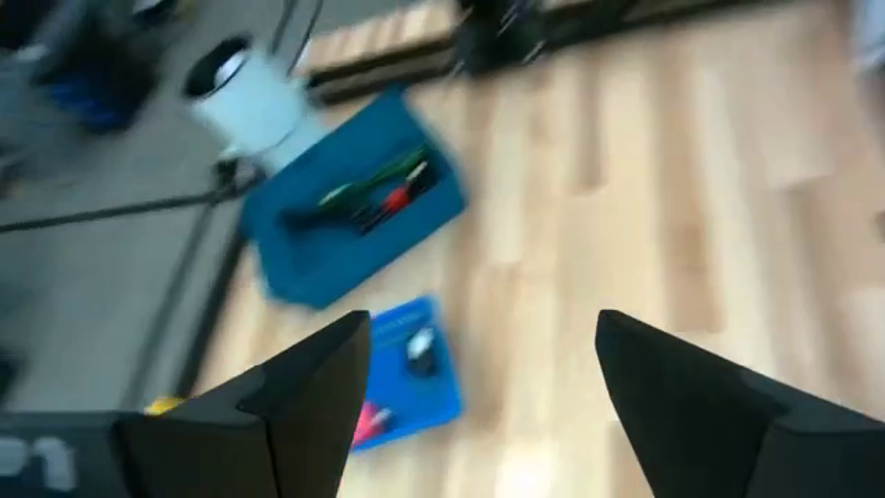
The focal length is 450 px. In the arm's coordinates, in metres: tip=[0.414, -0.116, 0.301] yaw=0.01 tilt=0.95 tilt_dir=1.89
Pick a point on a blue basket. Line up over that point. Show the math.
Blue basket: at (422, 400)
Going straight down, the gripper lands at: (608, 461)
Offset right in the picture ≈ -0.163 m
Offset up in the picture ≈ 0.060 m
Picture right, in the arm's axes = (cos(yaw), sin(yaw)) = (cos(0.01), sin(0.01)) = (1.000, 0.010)
Picture up, in the arm's axes = (-sin(yaw), cos(yaw)) = (-0.010, 1.000)
Move = offset right × picture right + offset up × picture up = -0.163 × (1.000, 0.010) + 0.060 × (-0.010, 1.000) = (-0.164, 0.058) m
Goal = tip + move = (0.414, -0.116) + (-0.164, 0.058) = (0.250, -0.058) m
Distance to move = √((-0.164)² + 0.058²) = 0.174 m
Lined up before the move (within 0.02 m)? 0.174 ≥ 0.02, so no
